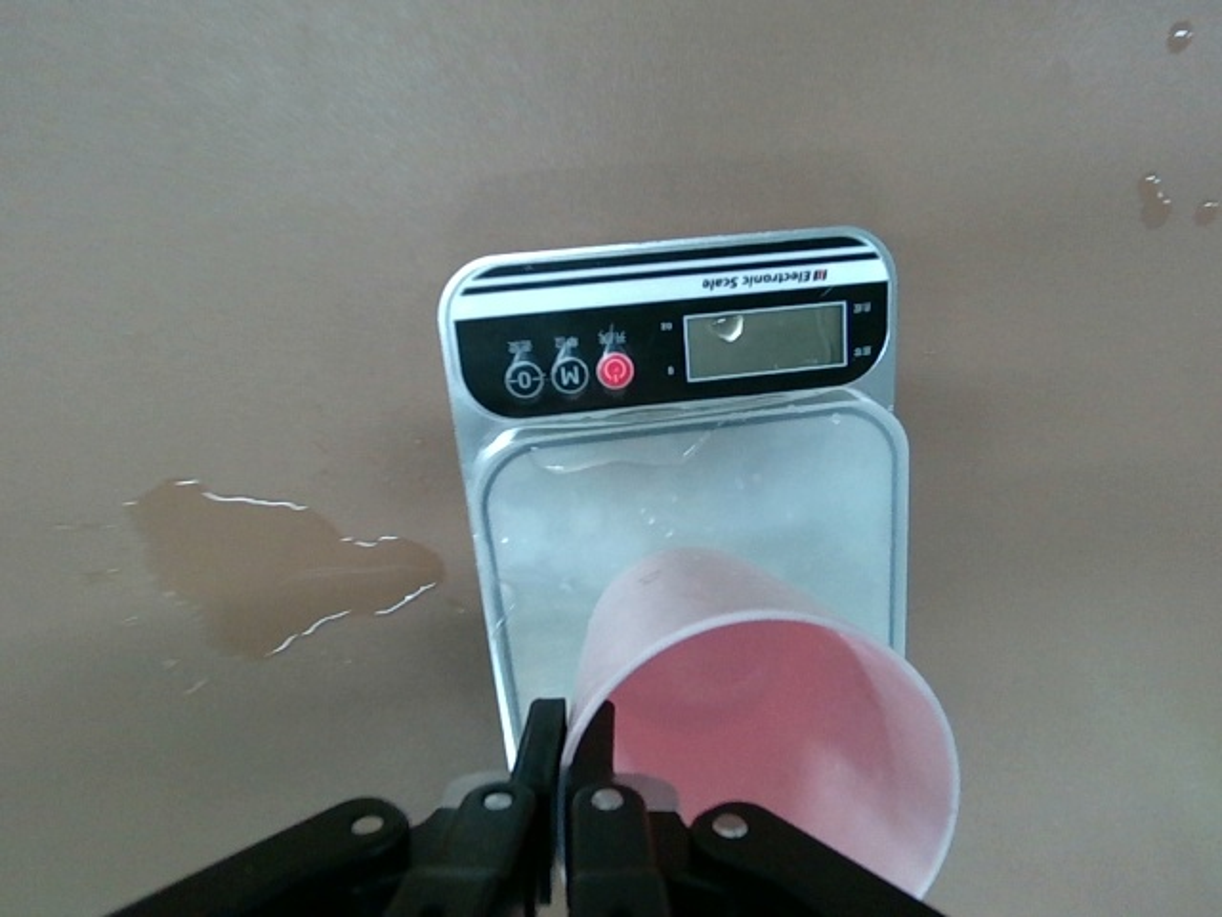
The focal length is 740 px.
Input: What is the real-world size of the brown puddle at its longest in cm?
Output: About 8.9 centimeters
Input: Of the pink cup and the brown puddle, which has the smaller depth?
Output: The pink cup
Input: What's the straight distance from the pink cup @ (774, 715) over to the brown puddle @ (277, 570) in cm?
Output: About 17.9 centimeters
